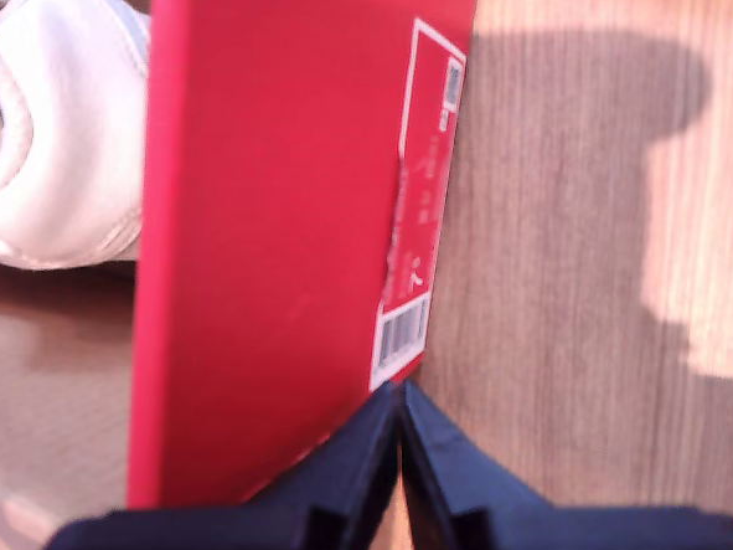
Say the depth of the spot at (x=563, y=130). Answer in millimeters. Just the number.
155
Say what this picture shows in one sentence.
A dark gripper is close to a red box on a wood-grain surface, with part of a white shoe-like item beside it.
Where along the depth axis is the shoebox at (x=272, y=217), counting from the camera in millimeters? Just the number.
84
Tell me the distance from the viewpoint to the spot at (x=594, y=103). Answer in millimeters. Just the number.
150
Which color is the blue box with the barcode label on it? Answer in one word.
Red
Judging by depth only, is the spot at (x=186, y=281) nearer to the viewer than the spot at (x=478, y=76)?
yep
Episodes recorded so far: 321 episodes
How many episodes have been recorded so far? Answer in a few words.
321 episodes
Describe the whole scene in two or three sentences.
A red box with a white-outlined label and barcodes stands on a wood-grain surface, with a white shoe-like item partly visible to its left. Dark gripper fingers reach in from the bottom edge, close to the box. Bright light casts a large shadow across the surface on the right.
